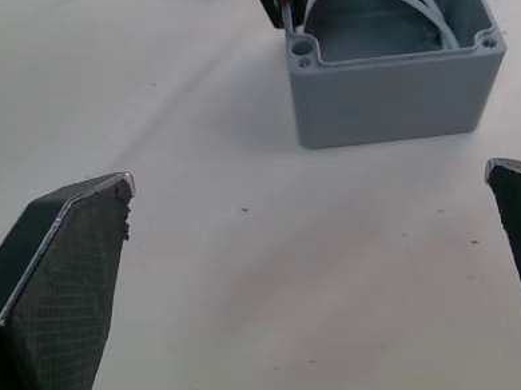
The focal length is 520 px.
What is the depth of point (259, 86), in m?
0.226
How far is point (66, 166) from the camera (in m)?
0.218
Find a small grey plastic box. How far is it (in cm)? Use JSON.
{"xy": [373, 76], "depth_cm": 17.0}
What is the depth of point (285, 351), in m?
0.158
